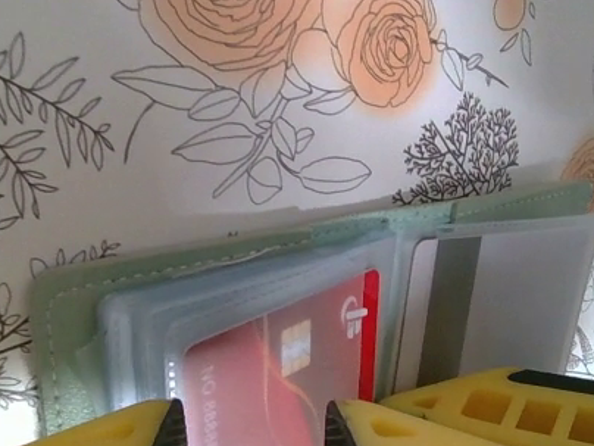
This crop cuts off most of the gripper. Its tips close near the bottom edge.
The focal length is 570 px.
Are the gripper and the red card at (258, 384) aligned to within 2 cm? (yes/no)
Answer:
yes
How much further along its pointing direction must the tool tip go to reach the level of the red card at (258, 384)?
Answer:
17 mm
